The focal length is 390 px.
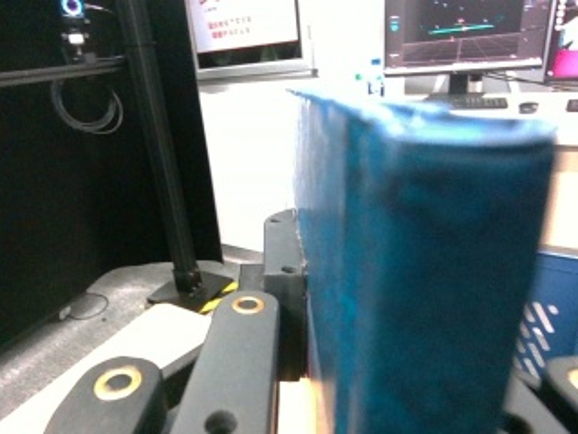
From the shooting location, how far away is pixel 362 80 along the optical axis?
1.497m

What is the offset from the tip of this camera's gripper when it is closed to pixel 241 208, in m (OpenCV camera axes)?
(-0.248, -0.047, 1.863)

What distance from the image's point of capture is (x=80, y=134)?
5.018ft

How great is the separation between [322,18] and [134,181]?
1.017 meters

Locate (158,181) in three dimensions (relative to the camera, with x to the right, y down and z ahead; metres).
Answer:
(-0.559, -0.150, 1.654)

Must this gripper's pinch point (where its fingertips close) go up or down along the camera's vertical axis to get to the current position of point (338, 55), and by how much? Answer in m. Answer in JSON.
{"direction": "up", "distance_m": 0.609}

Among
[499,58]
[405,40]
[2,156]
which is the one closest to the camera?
[2,156]

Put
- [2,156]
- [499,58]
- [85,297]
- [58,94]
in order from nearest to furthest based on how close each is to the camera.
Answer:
[2,156]
[58,94]
[499,58]
[85,297]

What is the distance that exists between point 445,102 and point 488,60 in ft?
0.709

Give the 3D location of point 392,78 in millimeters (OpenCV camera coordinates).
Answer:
(478, -639, 1825)

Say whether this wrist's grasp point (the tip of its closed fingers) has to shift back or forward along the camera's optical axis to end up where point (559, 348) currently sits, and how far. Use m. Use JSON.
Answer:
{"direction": "forward", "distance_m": 0.218}

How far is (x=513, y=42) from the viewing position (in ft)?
4.960

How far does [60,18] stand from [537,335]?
5.339 ft

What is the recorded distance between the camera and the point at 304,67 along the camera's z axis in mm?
1501

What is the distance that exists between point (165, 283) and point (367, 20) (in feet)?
4.948

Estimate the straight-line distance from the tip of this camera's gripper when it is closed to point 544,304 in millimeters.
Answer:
300

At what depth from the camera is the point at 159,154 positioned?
159.6cm

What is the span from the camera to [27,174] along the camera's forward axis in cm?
138.1

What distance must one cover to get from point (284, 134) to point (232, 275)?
0.781 metres

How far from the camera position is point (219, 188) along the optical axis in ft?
6.530

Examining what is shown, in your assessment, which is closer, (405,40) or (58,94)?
(58,94)

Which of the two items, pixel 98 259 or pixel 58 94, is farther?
pixel 98 259

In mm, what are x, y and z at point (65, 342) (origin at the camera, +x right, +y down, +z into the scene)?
(-940, 529, 1612)

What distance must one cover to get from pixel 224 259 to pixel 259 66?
3.425ft

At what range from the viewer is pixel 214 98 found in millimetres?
1775

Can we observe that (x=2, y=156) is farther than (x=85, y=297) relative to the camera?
No

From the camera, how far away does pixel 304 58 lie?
1485mm
